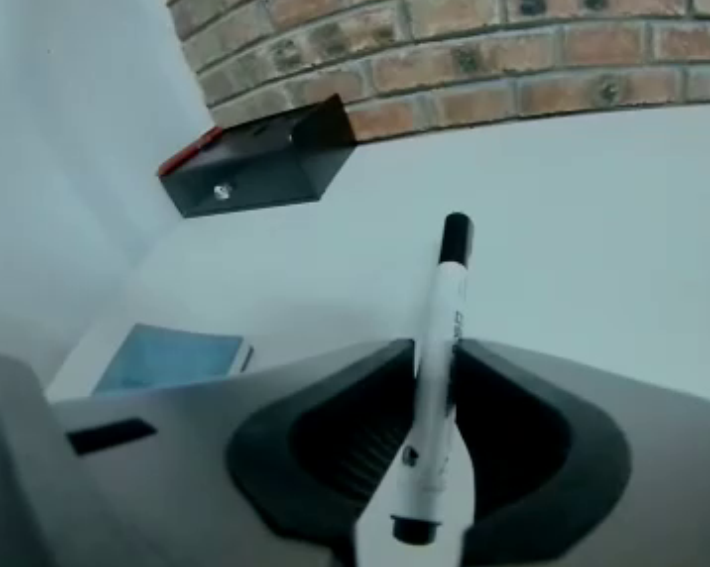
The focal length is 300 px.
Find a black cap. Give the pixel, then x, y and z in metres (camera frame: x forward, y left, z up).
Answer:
(457, 238), at (0.139, -0.049, 0.021)

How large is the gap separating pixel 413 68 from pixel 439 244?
9.78 inches

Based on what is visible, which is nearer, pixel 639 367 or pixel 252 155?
pixel 639 367

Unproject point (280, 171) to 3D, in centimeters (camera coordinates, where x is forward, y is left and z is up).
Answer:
(31.0, 8.3, 11.4)

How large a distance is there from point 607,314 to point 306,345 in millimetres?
180

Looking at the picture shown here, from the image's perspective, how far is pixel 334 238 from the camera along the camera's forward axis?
0.885 ft

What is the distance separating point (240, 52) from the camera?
354mm

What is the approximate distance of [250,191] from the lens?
345 mm

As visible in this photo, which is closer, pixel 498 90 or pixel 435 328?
pixel 435 328

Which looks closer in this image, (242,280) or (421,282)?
(421,282)

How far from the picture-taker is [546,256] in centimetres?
16.8

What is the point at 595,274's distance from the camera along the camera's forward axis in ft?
0.472

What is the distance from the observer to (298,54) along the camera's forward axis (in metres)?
0.332

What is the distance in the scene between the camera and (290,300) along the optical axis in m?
0.237

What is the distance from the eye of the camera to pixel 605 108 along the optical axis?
0.244m

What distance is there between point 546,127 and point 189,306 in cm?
42.6

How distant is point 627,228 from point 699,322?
82 mm

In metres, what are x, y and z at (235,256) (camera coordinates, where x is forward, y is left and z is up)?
(0.310, 0.121, 0.023)
